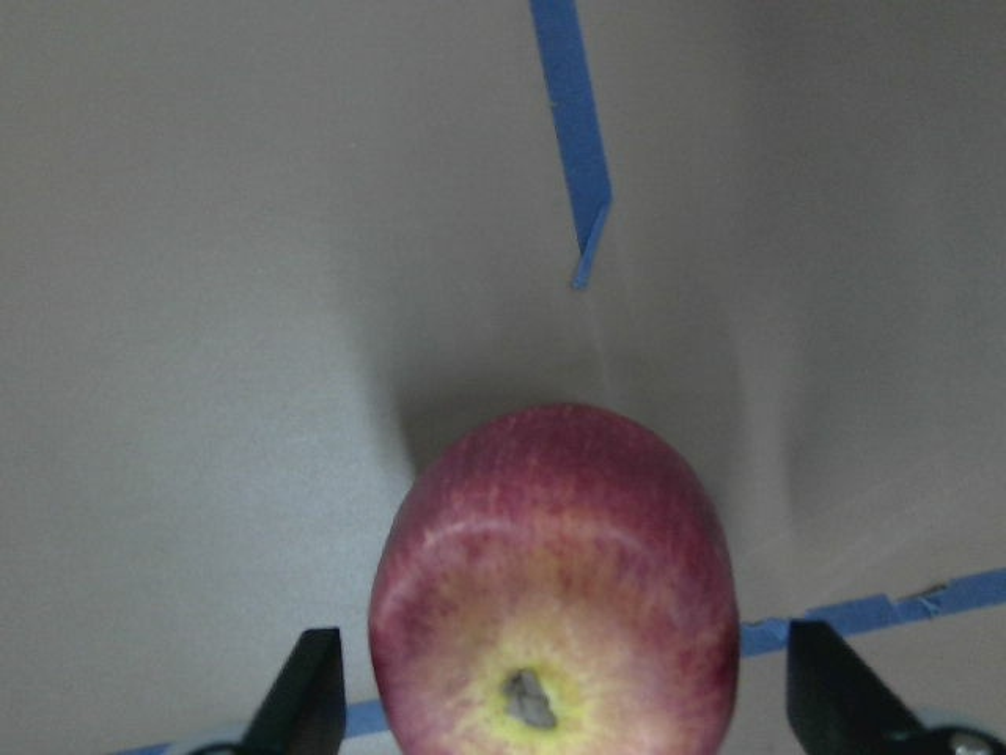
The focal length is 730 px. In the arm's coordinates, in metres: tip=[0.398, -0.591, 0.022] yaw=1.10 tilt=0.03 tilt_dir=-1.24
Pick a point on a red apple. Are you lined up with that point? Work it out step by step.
Red apple: at (554, 604)
Spot straight below the gripper: (559, 640)
Offset right in the image: about -0.002 m
Offset up in the image: about 0.025 m
Image right, in the arm's axes = (cos(yaw), sin(yaw)) = (cos(1.10), sin(1.10)) = (0.454, 0.891)
Image up, in the arm's axes = (-sin(yaw), cos(yaw)) = (-0.891, 0.454)
Move = offset right * image right + offset up * image up = -0.002 * (0.454, 0.891) + 0.025 * (-0.891, 0.454) = (-0.023, 0.010) m
Target = tip + move = (0.398, -0.591) + (-0.023, 0.010) = (0.375, -0.581) m
Distance to move = sqrt((-0.023)^2 + 0.010^2) = 0.025 m
Lined up (within 0.02 m)? 0.025 >= 0.02, so no
